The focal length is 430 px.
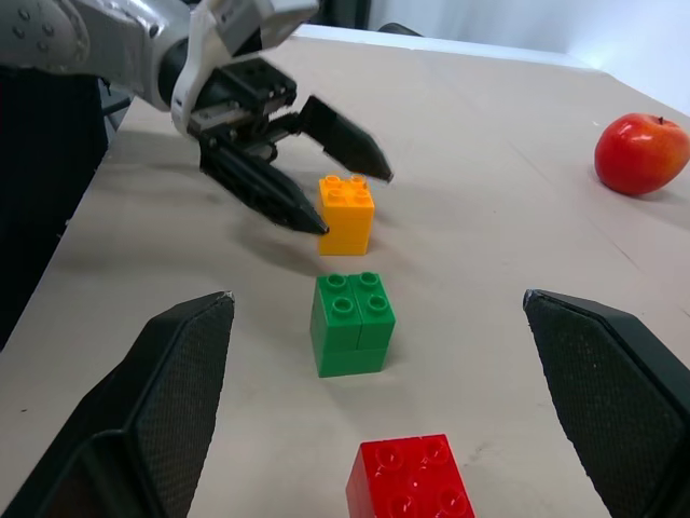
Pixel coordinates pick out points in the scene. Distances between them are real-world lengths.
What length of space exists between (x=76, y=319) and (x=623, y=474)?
0.221 meters

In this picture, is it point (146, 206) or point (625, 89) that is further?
point (625, 89)

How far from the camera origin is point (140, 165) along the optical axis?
1.036 feet

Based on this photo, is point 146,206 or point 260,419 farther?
point 146,206

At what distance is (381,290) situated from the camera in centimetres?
19.8

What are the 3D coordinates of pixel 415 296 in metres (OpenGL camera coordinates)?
(0.044, -0.022, -0.246)

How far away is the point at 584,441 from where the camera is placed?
0.078 m

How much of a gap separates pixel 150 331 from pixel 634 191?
445mm

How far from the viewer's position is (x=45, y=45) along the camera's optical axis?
0.228 metres

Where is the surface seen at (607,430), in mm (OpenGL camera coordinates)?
(46, -29, -72)

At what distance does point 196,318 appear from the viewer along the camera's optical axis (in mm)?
79

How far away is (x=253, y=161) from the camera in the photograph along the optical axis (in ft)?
0.723

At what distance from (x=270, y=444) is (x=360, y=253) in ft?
0.434

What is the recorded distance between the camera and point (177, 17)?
238mm

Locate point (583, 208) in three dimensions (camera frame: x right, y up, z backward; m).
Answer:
(0.205, 0.041, -0.356)

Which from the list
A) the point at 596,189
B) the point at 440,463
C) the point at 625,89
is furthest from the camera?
the point at 625,89

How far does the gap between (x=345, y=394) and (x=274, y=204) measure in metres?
0.101

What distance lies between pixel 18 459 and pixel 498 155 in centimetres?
41.8

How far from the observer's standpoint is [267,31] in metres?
0.220

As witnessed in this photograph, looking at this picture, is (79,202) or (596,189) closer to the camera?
(79,202)

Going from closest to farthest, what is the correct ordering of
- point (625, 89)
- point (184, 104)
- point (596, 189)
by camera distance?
point (184, 104), point (596, 189), point (625, 89)

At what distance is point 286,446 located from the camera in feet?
0.555

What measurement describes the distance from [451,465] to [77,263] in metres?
0.216
